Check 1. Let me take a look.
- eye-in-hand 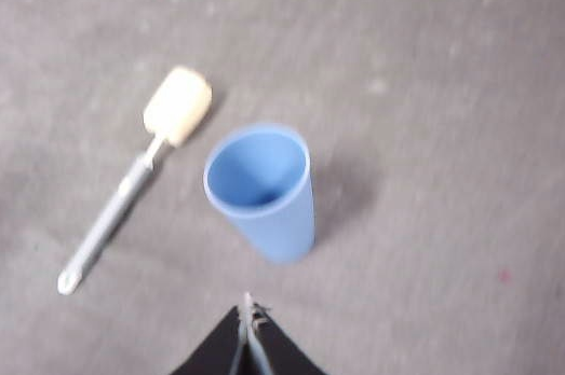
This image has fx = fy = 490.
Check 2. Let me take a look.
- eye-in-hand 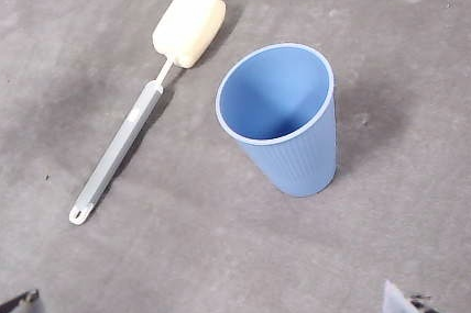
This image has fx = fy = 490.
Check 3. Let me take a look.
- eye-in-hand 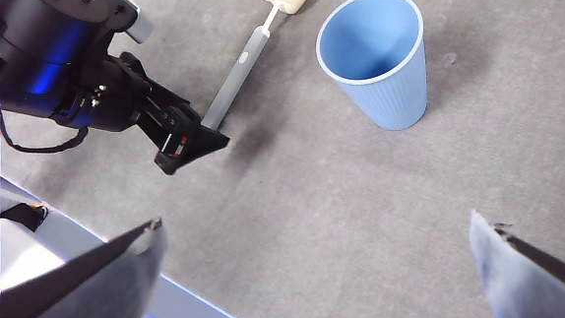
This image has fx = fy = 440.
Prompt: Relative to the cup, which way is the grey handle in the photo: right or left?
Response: left

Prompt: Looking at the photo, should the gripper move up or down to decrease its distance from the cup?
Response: up

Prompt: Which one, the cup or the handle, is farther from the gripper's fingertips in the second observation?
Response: handle

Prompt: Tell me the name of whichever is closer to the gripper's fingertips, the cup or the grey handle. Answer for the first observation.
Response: cup

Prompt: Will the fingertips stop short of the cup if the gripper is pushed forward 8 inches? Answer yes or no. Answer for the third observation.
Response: Yes

